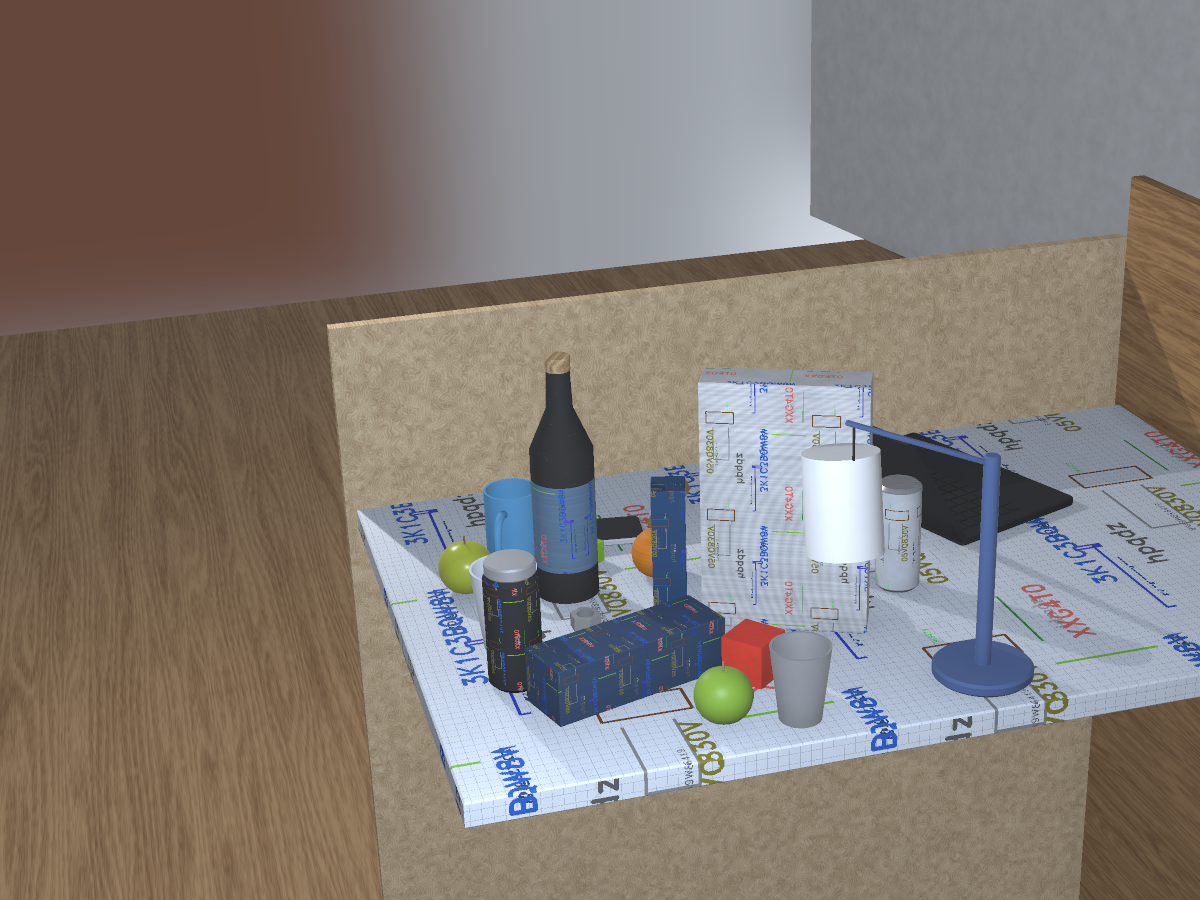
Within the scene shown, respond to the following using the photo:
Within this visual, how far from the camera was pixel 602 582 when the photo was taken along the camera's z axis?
7.464 ft

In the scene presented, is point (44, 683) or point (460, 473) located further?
point (44, 683)

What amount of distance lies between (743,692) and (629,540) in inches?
18.78

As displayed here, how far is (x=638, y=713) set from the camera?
1.981 meters

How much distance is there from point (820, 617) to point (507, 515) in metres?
0.408

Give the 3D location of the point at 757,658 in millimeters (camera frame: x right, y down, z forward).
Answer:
(170, 225, 2007)

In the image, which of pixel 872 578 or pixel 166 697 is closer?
pixel 872 578

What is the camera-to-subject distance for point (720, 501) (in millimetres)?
2099

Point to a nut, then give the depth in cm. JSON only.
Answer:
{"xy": [584, 618], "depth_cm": 215.2}

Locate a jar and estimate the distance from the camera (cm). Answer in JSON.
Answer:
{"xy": [510, 616], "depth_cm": 198.9}

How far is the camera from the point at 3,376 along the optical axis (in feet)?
19.474

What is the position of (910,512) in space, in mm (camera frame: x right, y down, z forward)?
(364, 73, 2178)

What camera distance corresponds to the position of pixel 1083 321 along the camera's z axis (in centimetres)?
274.7

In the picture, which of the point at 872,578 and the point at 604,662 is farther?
the point at 872,578

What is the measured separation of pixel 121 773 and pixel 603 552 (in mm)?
1745

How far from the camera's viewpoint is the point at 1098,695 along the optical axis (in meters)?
1.989

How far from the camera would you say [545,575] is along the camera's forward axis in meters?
2.221

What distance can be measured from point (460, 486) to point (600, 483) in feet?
0.642

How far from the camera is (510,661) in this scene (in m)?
2.010
